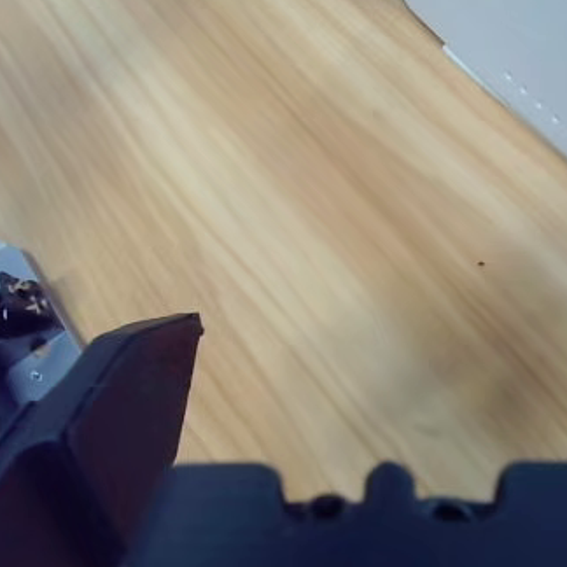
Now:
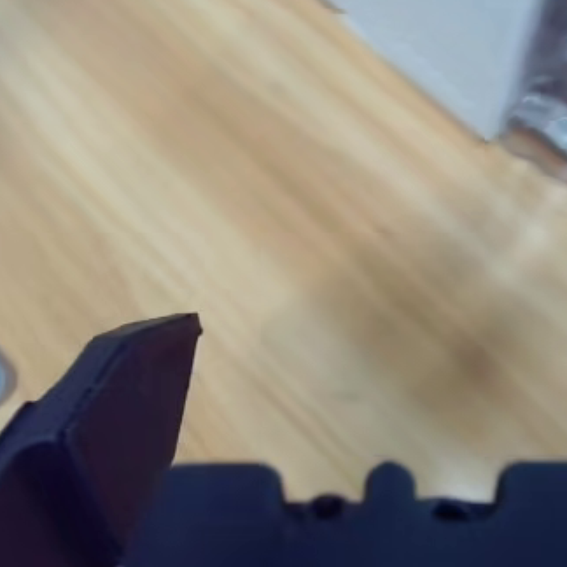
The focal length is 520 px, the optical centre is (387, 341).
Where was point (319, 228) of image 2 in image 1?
[410, 253]
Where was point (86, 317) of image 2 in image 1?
hidden
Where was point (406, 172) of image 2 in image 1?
[503, 203]
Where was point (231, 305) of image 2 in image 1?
[316, 323]
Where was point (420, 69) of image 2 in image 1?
[526, 102]
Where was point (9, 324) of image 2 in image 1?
[101, 325]
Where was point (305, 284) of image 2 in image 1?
[392, 308]
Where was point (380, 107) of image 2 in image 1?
[480, 138]
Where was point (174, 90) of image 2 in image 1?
[278, 112]
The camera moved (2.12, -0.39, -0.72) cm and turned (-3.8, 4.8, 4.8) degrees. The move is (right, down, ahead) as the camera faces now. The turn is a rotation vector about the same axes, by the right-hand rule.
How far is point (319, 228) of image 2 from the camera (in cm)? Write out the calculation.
In image 1: (410, 253)
Lens distortion: small
Without the rotation = (410, 253) rotated by (3.8, -4.8, -4.8) degrees = (357, 217)
Shift in x = 357 − 319 = 38 px
Pixels from centre = 357 − 387 = -30 px
Depth = (focal length × move right − pixels from centre × move ahead) / shift = (520 × 2.12 − (-30) × (-0.72)) / 38 = (1102.4 − 21.6) / 38 = 1080.8 / 38 = 28.4 cm
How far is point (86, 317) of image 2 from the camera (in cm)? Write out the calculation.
In image 1: hidden, so can't triangulate
Depth ≈ 28.1 cm
